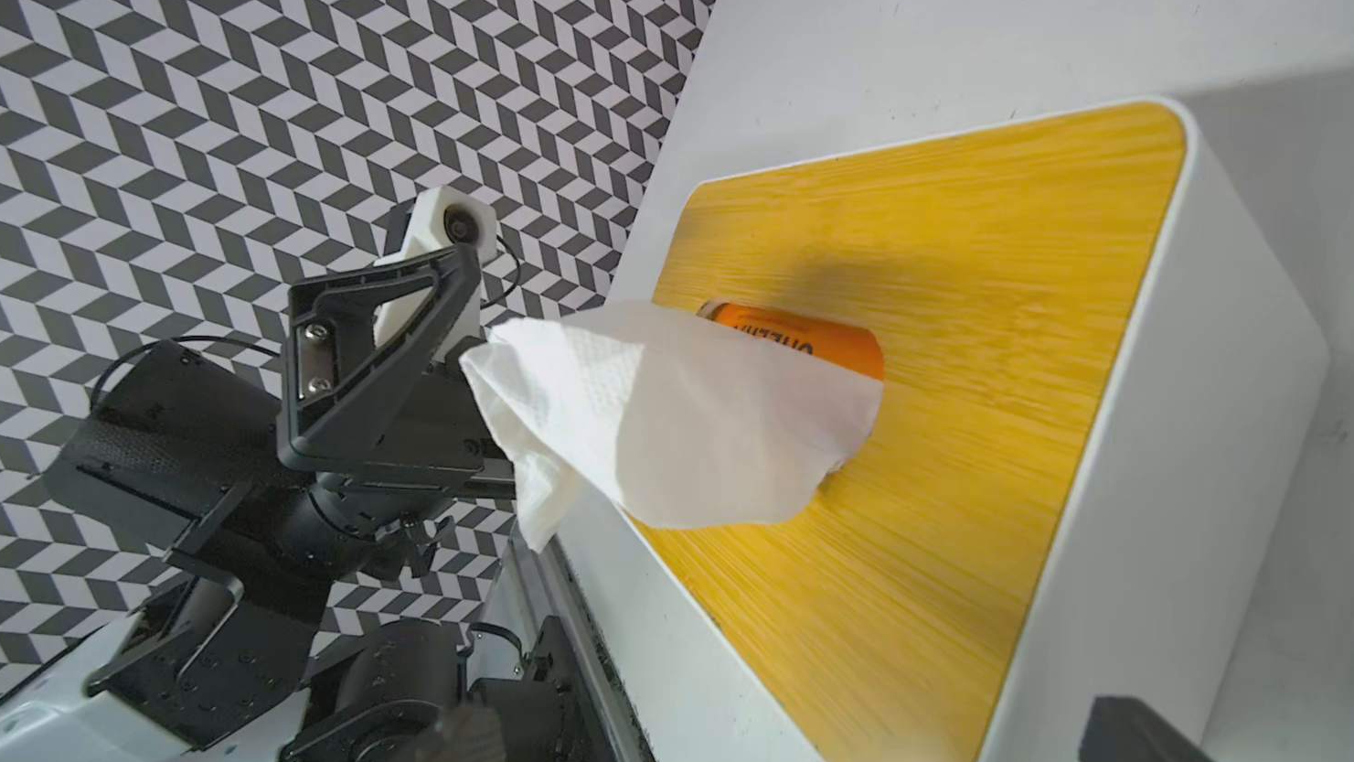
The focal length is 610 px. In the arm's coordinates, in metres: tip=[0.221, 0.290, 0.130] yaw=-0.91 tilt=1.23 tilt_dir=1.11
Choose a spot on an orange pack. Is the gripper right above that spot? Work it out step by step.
Orange pack: pixel (837, 342)
Going straight down, the gripper lands at: (879, 730)
Gap right in the picture ≈ 0.000 m
Gap up in the picture ≈ 0.078 m
Picture right, in the arm's axes = (cos(yaw), sin(yaw)) = (cos(-0.91), sin(-0.91)) = (0.614, -0.790)
Picture up, in the arm's axes = (-sin(yaw), cos(yaw)) = (0.790, 0.614)
Move = gap right × picture right + gap up × picture up = 0.000 × (0.614, -0.790) + 0.078 × (0.790, 0.614) = (0.062, 0.048) m
New position = tip + move = (0.221, 0.290) + (0.062, 0.048) = (0.283, 0.338) m
Length of the move = √(0.062² + 0.048²) = 0.078 m
Lined up (within 0.02 m)? 0.078 ≥ 0.02, so no
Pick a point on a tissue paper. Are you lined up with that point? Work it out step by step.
Tissue paper: pixel (636, 400)
Going straight down, the gripper lands at: (879, 730)
Gap right in the picture ≈ -0.004 m
Gap up in the picture ≈ 0.046 m
Picture right, in the arm's axes = (cos(yaw), sin(yaw)) = (cos(-0.91), sin(-0.91)) = (0.614, -0.790)
Picture up, in the arm's axes = (-sin(yaw), cos(yaw)) = (0.790, 0.614)
Move = gap right × picture right + gap up × picture up = -0.004 × (0.614, -0.790) + 0.046 × (0.790, 0.614) = (0.034, 0.031) m
New position = tip + move = (0.221, 0.290) + (0.034, 0.031) = (0.255, 0.321) m
Length of the move = √(0.034² + 0.031²) = 0.046 m
Lined up (within 0.02 m)? 0.046 ≥ 0.02, so no
